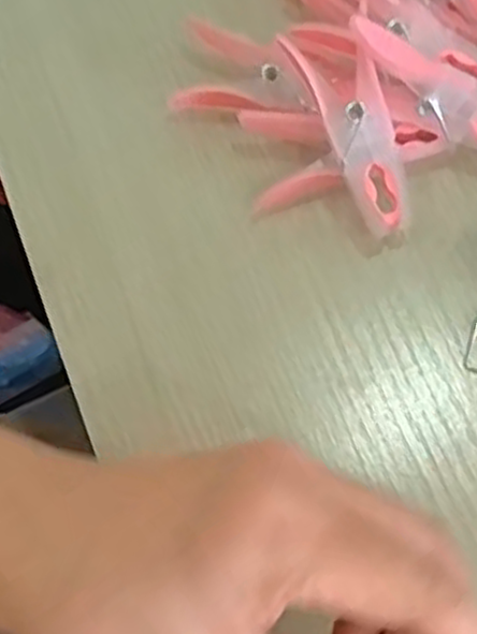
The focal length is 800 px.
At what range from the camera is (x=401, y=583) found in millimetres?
172

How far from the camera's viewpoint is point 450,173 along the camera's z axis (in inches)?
12.46

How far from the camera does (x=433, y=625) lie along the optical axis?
0.564ft

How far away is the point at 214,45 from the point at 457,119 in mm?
104

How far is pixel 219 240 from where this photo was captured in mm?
310

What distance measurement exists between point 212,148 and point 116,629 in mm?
198

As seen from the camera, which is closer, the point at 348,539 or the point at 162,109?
the point at 348,539

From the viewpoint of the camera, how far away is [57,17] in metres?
0.348

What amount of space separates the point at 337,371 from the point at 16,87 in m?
0.169

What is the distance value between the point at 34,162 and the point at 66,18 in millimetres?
65

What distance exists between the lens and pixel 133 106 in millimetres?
332

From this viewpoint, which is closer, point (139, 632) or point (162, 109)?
point (139, 632)

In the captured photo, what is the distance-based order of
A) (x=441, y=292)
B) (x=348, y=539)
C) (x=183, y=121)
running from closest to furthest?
(x=348, y=539), (x=441, y=292), (x=183, y=121)

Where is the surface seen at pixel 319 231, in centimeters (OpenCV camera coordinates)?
(3.2, -3.2, 30.9)

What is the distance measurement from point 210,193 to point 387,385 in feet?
0.334

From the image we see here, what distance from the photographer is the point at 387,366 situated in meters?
0.286

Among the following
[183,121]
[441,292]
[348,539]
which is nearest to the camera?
[348,539]

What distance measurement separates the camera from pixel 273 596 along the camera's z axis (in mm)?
172

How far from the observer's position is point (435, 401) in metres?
0.281

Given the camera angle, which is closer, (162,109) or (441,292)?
(441,292)

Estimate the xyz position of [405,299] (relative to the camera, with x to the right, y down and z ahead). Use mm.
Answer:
(63, -6, 296)

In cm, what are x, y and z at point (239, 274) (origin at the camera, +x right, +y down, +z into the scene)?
(0.1, -1.5, 30.5)

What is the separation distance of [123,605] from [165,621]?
1.1cm
